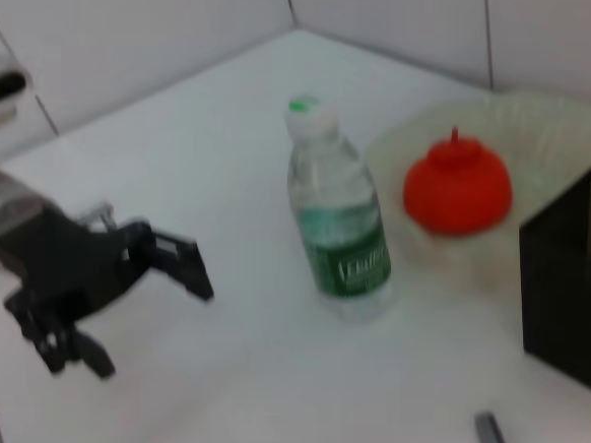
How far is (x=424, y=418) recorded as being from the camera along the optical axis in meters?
0.381

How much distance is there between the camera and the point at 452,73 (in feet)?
2.443

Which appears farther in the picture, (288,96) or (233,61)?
(233,61)

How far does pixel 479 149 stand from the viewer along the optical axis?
0.488 meters

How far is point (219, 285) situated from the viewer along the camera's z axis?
53.4cm

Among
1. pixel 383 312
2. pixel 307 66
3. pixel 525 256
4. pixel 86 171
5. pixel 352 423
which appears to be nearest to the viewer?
pixel 525 256

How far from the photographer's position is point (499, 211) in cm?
49.1

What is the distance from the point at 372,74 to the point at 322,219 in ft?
1.470

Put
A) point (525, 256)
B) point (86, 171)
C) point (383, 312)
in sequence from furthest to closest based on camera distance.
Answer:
point (86, 171) > point (383, 312) > point (525, 256)

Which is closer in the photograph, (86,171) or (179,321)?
(179,321)

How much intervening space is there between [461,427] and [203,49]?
0.724 metres

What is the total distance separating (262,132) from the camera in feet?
2.430

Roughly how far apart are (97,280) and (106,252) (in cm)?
1.7

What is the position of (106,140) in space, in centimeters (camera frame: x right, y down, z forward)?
(-25.2, -10.7, 83.1)

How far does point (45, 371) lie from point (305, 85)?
1.588ft

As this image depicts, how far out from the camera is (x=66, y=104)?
88.0 centimetres

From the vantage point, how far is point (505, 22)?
633mm

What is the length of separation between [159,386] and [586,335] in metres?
0.292

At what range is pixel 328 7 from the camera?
2.920ft

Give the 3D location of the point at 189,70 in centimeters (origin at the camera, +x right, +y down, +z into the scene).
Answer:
(-16.0, -22.8, 94.1)

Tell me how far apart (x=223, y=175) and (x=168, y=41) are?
32.4cm

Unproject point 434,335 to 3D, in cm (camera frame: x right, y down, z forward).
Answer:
(9.8, 8.0, 43.1)
